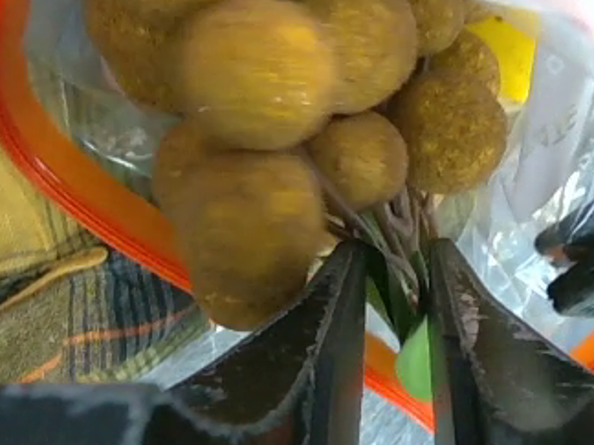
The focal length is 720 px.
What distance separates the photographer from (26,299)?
0.571 ft

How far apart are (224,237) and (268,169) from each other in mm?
13

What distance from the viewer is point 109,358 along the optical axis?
19.1 centimetres

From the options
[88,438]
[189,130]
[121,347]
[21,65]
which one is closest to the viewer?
[88,438]

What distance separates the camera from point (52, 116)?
6.29 inches

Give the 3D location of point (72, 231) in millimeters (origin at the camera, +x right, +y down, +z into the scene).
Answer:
(-54, 2, 185)

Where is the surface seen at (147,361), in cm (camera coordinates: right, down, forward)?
(-4.0, 3.8, 20.8)

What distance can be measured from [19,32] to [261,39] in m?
0.062

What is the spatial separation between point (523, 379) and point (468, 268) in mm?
49

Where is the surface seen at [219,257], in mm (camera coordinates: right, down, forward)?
(-12, 5, 118)

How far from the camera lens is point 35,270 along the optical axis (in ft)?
0.584

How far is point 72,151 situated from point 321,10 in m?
0.072

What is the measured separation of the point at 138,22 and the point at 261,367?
6.0cm

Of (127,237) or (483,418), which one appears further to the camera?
(127,237)

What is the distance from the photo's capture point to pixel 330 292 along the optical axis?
0.116 meters

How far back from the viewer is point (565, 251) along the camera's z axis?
100 millimetres

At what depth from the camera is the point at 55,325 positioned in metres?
0.178

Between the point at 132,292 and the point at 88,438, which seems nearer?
the point at 88,438

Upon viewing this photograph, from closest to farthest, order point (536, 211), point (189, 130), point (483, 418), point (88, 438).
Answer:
point (88, 438) < point (483, 418) < point (536, 211) < point (189, 130)

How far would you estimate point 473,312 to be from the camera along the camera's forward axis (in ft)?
0.339

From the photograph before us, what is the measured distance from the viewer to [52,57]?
0.152 metres

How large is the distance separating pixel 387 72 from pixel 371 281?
41 mm
